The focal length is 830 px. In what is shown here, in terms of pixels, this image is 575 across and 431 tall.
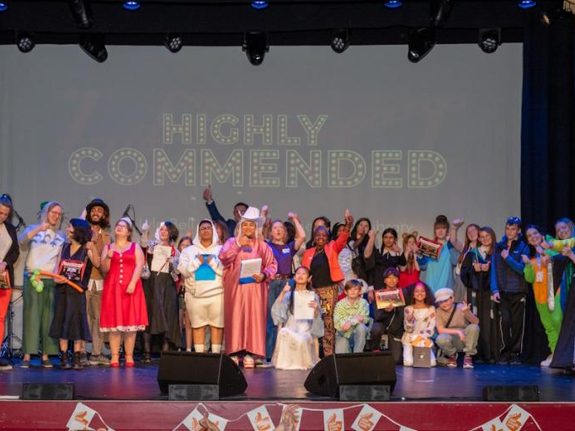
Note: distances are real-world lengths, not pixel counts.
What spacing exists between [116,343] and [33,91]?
392 centimetres

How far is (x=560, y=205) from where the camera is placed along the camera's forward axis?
30.5ft

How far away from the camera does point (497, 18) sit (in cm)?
927

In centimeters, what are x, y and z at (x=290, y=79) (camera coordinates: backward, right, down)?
(-1027, 4, -168)

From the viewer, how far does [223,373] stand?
545cm

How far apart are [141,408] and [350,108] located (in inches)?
229

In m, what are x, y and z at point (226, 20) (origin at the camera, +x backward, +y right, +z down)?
(-9.28, -0.68, -2.18)

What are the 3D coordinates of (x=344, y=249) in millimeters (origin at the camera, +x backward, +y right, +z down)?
(-9038, 622, 371)

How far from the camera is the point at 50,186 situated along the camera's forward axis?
33.1 ft

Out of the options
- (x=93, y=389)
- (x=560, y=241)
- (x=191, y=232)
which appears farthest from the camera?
(x=191, y=232)

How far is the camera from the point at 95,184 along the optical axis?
1012 centimetres

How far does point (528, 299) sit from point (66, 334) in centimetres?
495

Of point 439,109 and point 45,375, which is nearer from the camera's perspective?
point 45,375

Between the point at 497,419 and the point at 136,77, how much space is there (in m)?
6.65

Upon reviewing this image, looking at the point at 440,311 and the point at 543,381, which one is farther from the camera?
the point at 440,311

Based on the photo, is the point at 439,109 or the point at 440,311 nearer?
the point at 440,311

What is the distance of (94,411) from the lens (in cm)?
520

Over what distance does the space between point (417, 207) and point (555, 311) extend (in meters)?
2.45

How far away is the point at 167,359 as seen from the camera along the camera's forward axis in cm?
553

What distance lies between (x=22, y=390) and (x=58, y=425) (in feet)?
1.11

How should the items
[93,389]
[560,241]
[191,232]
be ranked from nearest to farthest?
[93,389], [560,241], [191,232]

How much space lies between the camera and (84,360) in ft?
26.1

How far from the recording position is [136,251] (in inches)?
307
